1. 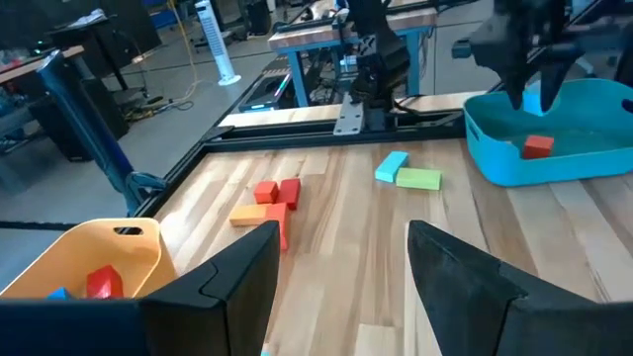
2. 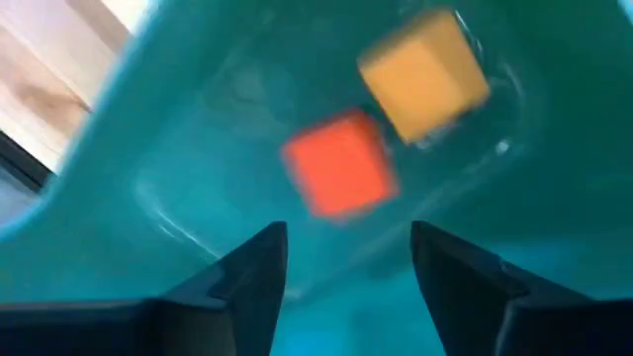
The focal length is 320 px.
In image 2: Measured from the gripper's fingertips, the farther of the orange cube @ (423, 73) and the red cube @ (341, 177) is the orange cube.
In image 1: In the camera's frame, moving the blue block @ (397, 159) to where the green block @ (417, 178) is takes 1.7 centimetres right, 3.2 centimetres down and 4.7 centimetres back.
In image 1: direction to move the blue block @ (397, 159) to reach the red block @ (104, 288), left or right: left
